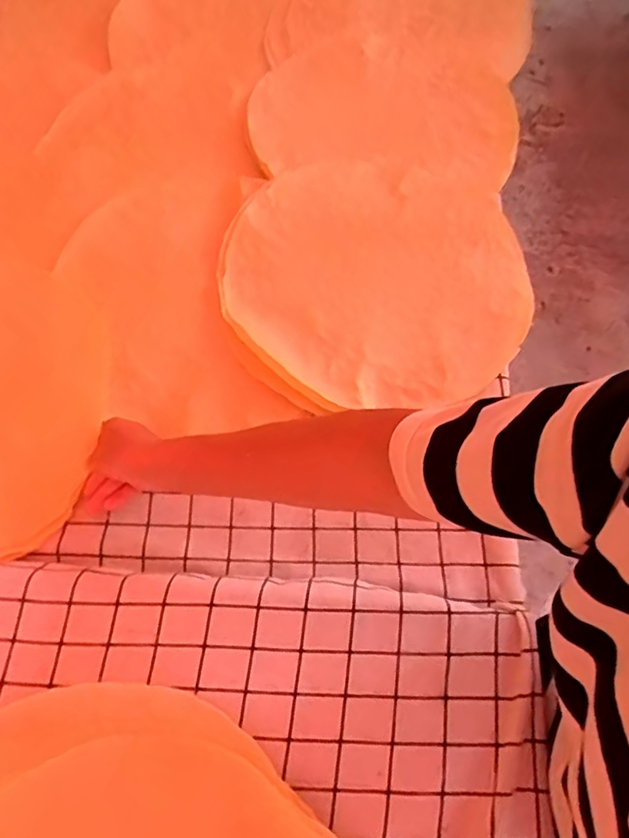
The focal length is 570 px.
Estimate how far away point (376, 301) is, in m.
0.662
